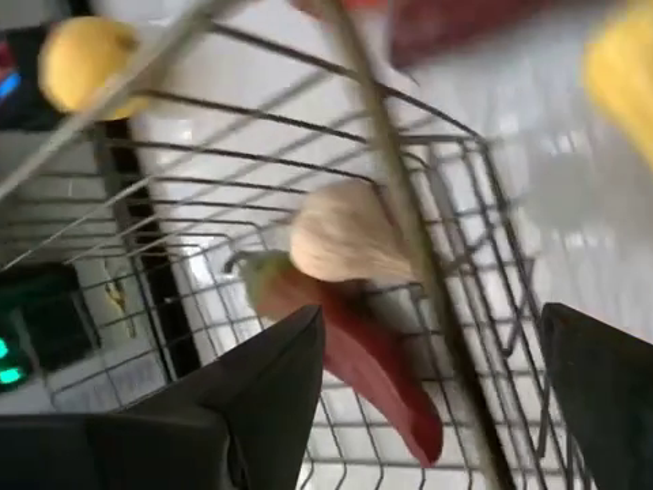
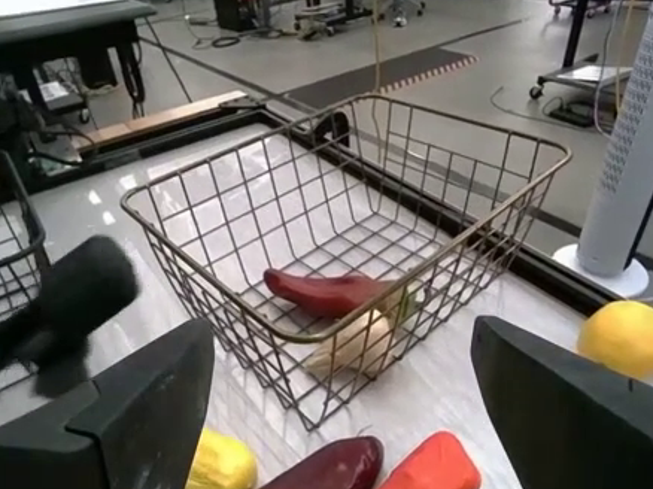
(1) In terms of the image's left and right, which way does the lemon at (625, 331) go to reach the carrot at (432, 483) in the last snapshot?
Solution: Left
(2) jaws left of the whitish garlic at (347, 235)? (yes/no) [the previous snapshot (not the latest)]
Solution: No
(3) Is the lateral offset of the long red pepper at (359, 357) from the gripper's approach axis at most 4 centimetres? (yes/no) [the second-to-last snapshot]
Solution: No
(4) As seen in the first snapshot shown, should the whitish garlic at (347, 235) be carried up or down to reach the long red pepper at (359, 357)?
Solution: Down
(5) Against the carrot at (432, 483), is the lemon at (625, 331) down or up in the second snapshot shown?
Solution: Up
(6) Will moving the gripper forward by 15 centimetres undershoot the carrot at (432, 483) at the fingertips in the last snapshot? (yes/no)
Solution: No
